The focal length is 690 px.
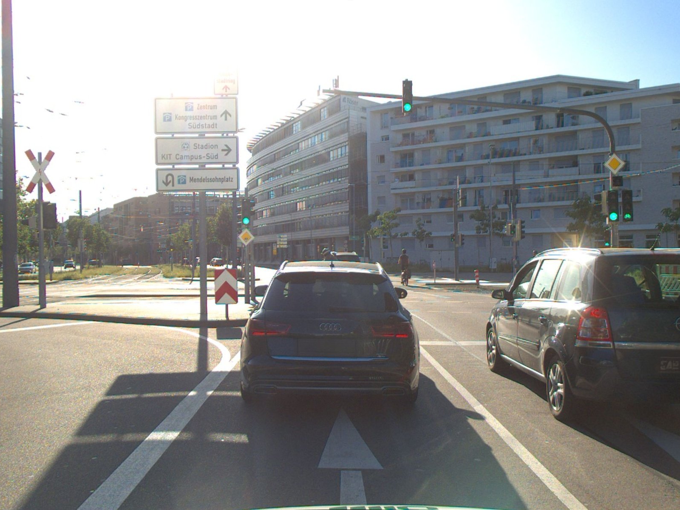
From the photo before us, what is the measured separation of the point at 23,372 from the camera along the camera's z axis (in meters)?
9.60

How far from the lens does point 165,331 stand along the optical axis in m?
14.0

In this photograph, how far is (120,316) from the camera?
56.1 feet

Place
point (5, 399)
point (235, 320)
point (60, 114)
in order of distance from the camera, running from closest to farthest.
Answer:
1. point (5, 399)
2. point (235, 320)
3. point (60, 114)

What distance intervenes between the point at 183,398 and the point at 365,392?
7.54 ft

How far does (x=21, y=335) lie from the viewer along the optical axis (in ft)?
46.7

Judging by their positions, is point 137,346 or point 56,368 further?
point 137,346

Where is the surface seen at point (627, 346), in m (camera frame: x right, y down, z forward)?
(2.41, 0.73, 5.74)

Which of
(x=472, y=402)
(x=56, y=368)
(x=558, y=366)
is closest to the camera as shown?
(x=558, y=366)

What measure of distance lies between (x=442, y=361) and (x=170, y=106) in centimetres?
975

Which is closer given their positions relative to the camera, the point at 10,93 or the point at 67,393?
the point at 67,393

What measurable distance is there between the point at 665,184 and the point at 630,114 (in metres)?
8.97

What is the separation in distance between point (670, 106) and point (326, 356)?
78.4 meters

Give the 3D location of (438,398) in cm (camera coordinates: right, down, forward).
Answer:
(106, 148, 739)

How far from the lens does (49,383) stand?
8.72 metres

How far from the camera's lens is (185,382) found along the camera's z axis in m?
8.33

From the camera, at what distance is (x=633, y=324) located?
569 centimetres

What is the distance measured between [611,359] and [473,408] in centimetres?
163

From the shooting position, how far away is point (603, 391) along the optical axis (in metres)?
5.82

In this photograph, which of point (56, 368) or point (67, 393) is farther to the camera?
point (56, 368)

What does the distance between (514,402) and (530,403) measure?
161 mm

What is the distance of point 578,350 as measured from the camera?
6135 mm

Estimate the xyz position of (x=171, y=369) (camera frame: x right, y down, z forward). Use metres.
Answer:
(-2.28, 1.48, 9.33)
